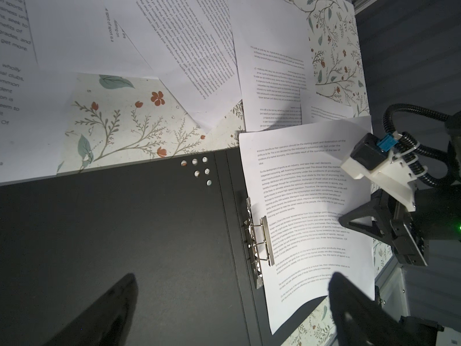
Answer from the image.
Input: how far r the fingers from the folder @ (x=90, y=239)
Answer in a sentence.
Output: It measures 16.6 centimetres.
